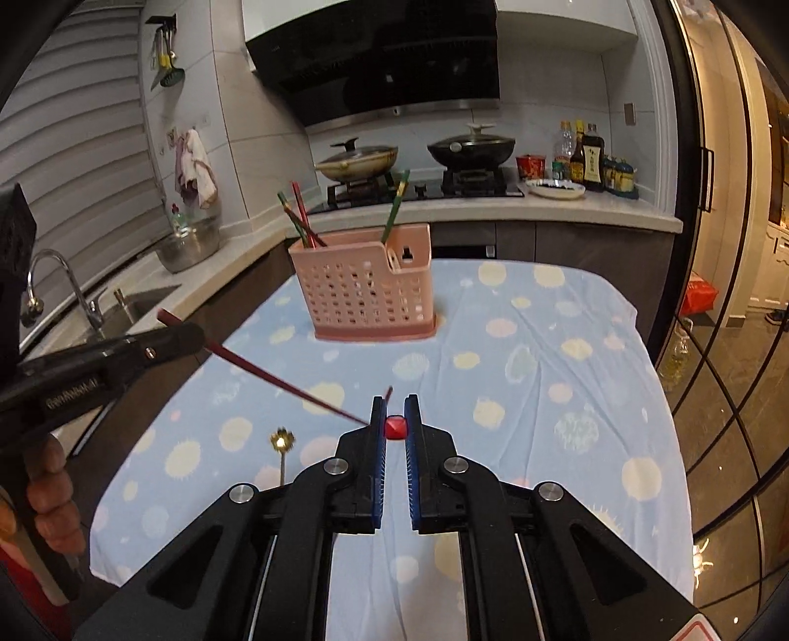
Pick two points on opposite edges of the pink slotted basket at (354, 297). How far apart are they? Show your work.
True size: about 16.1 cm
Edges: (358, 229), (367, 341)
Size in pixels = sqrt((367 - 358)^2 + (341 - 229)^2) = 112 px
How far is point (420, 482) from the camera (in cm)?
7.2
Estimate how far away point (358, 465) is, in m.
0.080
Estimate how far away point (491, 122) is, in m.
1.055
